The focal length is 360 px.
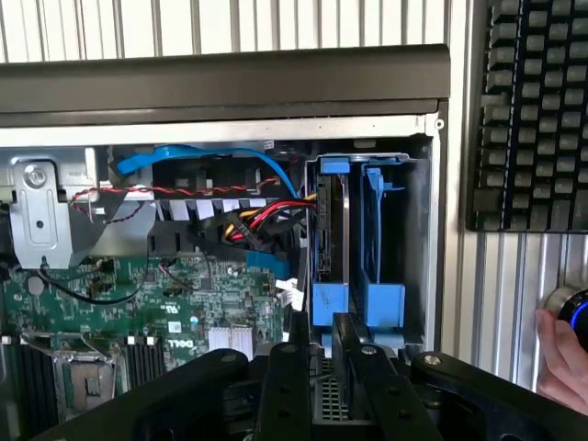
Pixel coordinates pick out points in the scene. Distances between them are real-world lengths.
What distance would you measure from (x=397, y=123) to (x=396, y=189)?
0.055 meters

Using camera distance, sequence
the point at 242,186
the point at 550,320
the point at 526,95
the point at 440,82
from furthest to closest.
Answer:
the point at 550,320 → the point at 526,95 → the point at 242,186 → the point at 440,82

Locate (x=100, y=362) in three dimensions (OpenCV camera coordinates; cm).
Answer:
(-20.7, 14.8, 38.5)

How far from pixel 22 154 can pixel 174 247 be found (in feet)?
0.454

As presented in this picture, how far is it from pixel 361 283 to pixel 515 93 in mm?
228

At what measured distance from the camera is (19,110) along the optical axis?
201 millimetres

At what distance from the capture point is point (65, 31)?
0.366 m

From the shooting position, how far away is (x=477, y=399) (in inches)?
3.41

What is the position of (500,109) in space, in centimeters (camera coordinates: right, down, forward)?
(18.0, -10.0, 31.2)

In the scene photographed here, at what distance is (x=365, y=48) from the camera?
19.0cm

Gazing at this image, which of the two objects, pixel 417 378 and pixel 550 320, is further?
pixel 550 320

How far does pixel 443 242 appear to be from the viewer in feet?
0.649

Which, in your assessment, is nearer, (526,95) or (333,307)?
(333,307)

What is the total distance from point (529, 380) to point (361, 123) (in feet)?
1.185

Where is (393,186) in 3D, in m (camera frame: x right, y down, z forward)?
(0.065, -0.025, 0.237)

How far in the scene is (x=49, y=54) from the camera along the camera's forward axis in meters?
0.370

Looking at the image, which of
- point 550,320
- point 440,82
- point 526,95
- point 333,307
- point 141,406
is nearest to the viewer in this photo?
point 141,406

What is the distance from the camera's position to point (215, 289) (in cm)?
36.9

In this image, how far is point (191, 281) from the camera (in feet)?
1.212

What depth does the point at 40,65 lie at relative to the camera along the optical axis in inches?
8.02

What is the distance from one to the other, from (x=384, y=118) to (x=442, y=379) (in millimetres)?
134

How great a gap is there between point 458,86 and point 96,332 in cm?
44.8

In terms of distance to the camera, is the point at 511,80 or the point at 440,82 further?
the point at 511,80
